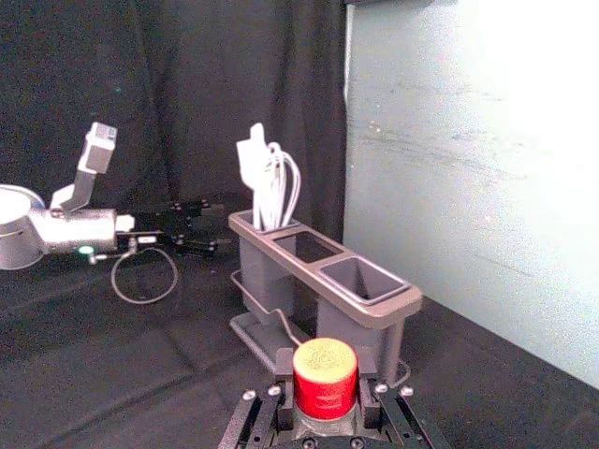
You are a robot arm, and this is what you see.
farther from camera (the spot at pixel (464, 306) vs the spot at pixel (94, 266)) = The spot at pixel (464, 306)
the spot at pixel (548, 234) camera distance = 68.1 centimetres
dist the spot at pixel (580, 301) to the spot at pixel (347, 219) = 60.6 centimetres
